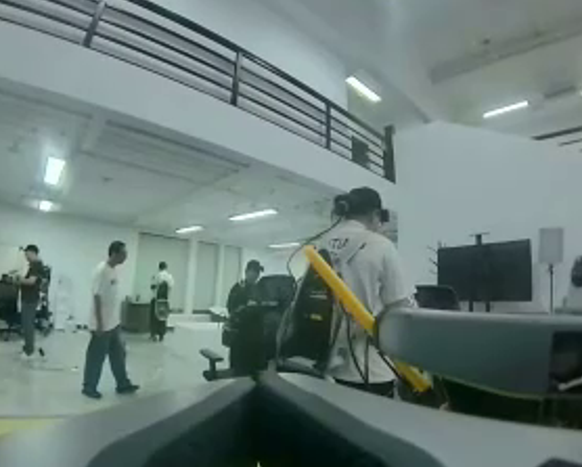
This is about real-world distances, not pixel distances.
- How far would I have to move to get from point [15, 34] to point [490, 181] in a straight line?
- It comes to 507.6 centimetres.
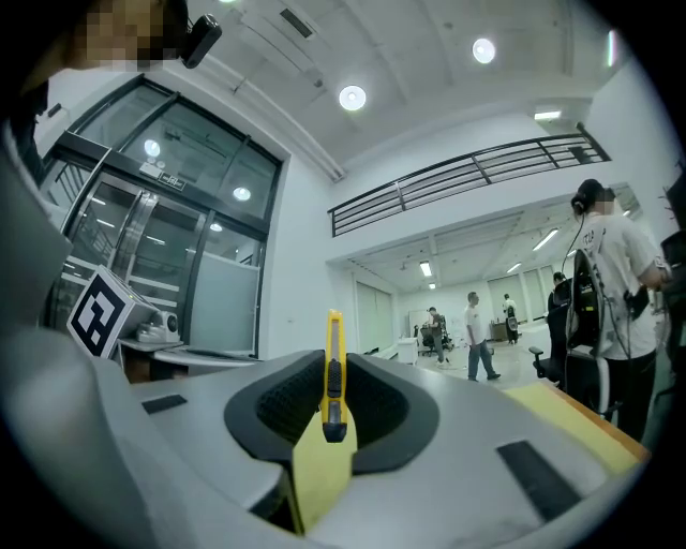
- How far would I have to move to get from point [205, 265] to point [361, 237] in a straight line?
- It comes to 233.7 centimetres.
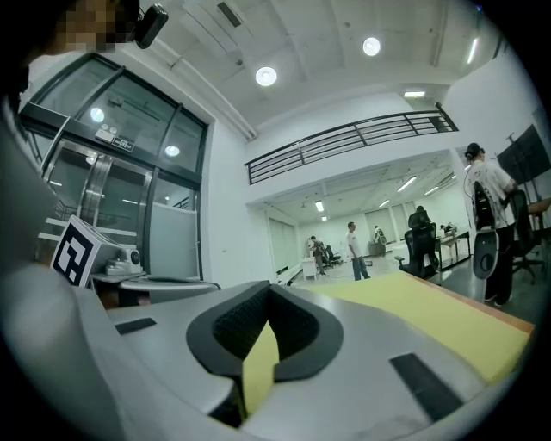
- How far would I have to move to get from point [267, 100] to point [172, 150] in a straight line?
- It comes to 283.6 centimetres.
